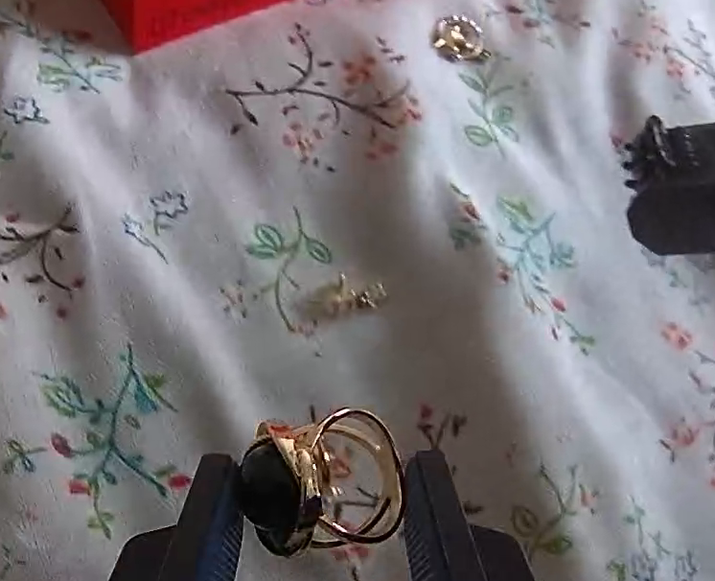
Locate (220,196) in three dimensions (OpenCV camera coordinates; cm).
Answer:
(-3.6, -2.5, 18.4)

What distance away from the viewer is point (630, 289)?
204 mm

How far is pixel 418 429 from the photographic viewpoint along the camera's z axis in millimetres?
170

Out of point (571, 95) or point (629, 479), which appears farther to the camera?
point (571, 95)

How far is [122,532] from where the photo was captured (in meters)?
0.140

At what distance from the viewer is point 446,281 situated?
185mm

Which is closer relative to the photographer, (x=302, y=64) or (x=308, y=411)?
(x=308, y=411)

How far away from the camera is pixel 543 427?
17.1 cm

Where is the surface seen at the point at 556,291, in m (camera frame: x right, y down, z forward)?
(0.057, 0.001, 0.196)

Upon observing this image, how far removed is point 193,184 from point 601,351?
0.122 m

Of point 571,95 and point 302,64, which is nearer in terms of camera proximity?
point 302,64

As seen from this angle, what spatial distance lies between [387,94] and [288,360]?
89mm

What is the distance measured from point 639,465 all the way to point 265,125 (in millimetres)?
140

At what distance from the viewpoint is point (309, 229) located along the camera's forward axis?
0.609 feet

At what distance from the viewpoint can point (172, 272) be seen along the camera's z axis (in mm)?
170

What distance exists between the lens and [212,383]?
16.1 cm

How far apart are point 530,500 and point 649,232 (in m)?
0.071

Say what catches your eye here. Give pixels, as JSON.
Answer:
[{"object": "gold ring", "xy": [319, 494]}]
